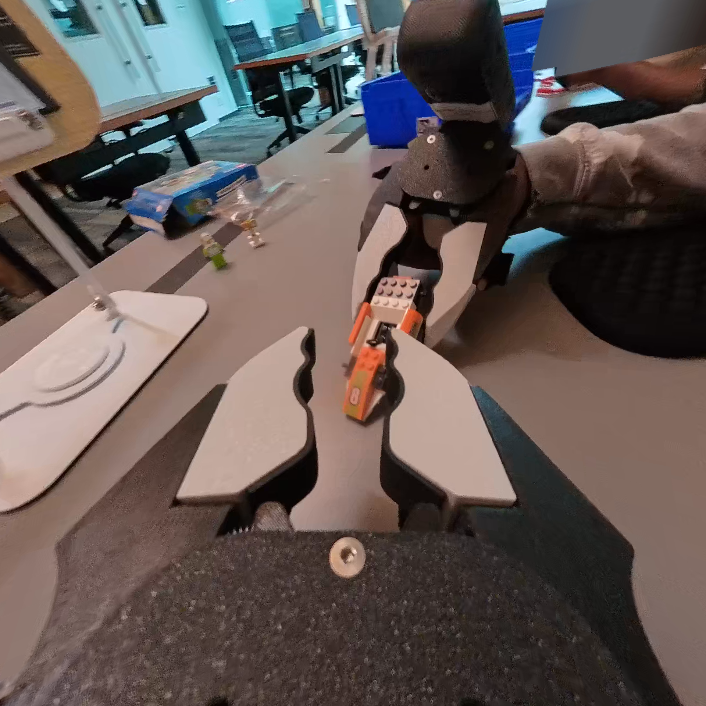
[INFO] point column 676, row 149 z distance from camera: 22.0 centimetres
[INFO] point column 184, row 344 depth estimate: 29.1 centimetres
[INFO] proximity winner point column 330, row 390 vs point column 268, row 122: point column 330, row 390
[INFO] point column 626, row 267 depth: 24.0 centimetres
[INFO] point column 288, row 110 observed depth: 275.8 centimetres
[INFO] measured depth of point column 172, row 48: 419.3 centimetres
